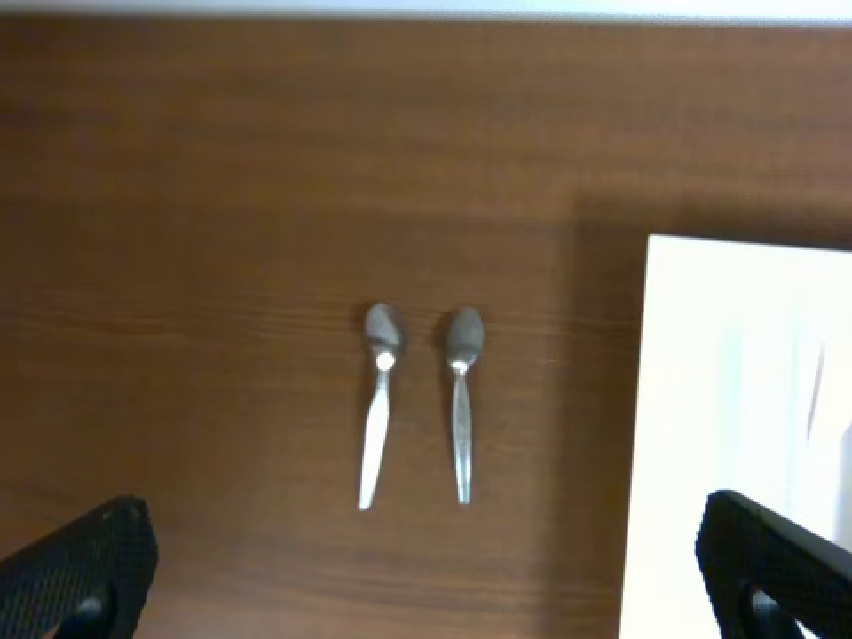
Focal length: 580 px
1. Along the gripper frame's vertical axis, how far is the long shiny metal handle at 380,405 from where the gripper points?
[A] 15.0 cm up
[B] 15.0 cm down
B
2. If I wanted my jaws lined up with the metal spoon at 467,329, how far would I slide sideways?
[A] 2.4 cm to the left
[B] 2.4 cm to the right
B
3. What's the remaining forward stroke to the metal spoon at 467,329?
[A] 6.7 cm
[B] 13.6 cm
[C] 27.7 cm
C
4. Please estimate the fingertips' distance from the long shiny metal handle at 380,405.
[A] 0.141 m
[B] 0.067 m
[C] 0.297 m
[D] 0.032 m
C
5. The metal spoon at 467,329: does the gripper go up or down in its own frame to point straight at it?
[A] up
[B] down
B
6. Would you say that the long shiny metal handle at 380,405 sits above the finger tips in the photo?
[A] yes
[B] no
A
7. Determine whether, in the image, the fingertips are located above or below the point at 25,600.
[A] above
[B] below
A
